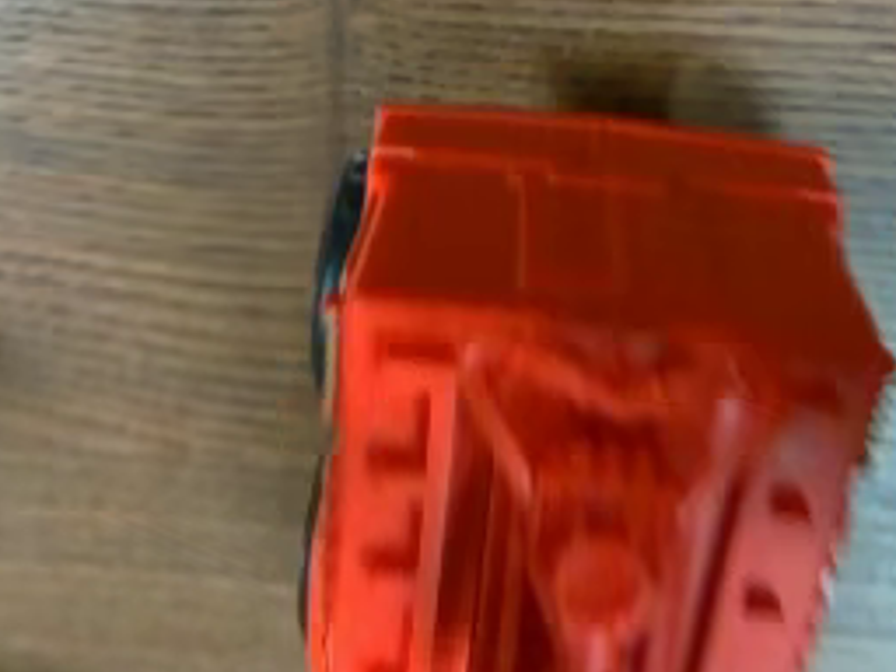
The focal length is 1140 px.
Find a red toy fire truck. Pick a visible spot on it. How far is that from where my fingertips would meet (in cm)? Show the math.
Where the fingertips would meet: at (487, 658), depth ≈ 9.5 cm
Red toy fire truck: at (607, 365), depth ≈ 8.7 cm
Ahead = object depth - fingertip depth = 8.7 - 9.5 = -0.8 cm
Right of the fingertips ≈ 0.9 cm
Down from the fingertips ≈ -2.5 cm
Distance = sqrt(ahead^2 + right^2 + down^2) = sqrt((-0.8)^2 + 0.9^2 + (-2.5)^2) = 2.8 cm
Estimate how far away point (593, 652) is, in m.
0.088
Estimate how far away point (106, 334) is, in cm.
17.1
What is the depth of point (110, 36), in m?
0.151
